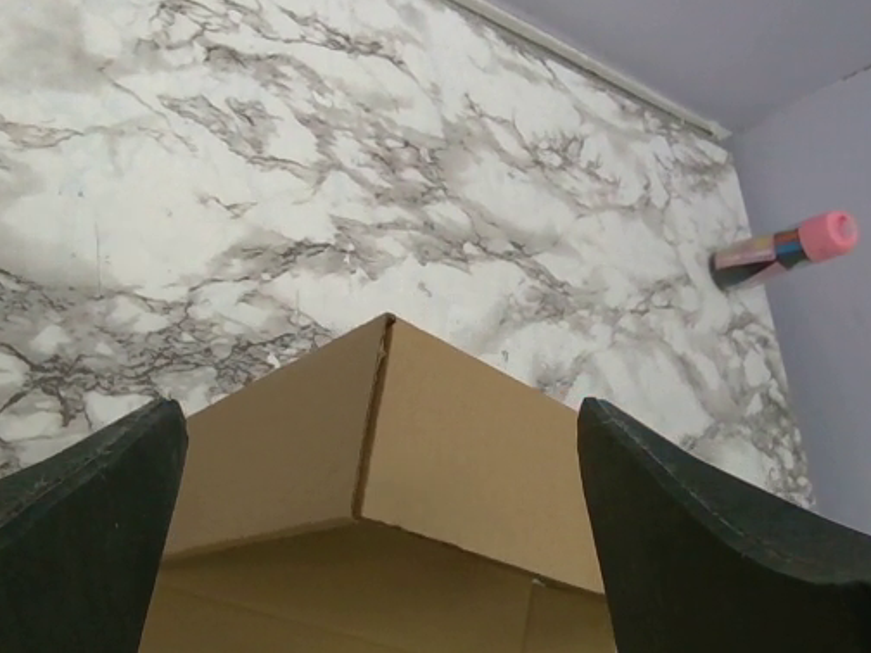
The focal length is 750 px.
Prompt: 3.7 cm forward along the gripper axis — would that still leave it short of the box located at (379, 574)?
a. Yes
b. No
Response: a.

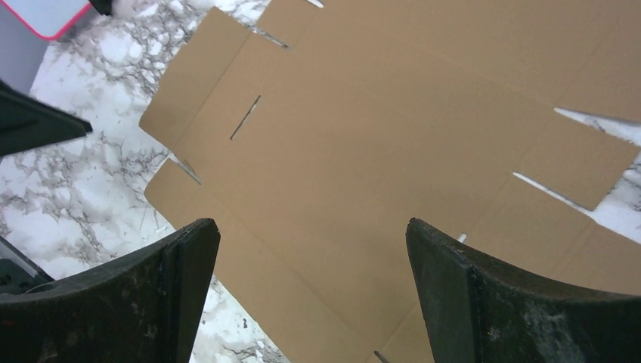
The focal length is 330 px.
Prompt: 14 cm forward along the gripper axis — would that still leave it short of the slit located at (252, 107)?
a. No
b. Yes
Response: b.

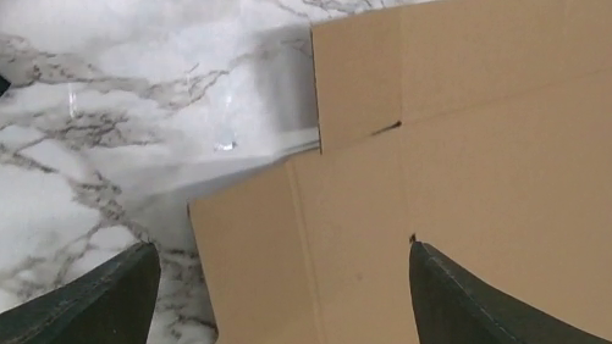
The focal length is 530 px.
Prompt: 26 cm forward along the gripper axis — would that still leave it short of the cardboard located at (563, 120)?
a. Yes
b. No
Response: b.

